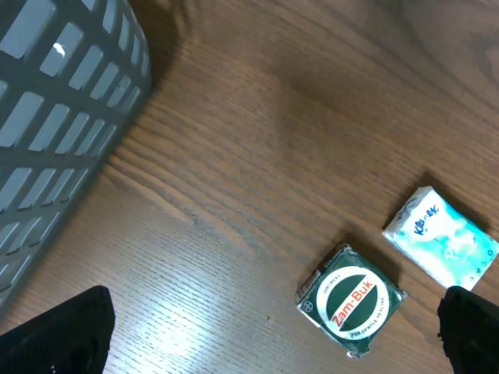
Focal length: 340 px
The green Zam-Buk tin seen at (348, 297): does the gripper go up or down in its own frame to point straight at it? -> down
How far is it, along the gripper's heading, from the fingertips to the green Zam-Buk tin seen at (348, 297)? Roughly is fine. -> 5 inches
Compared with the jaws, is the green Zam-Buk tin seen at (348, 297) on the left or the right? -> right
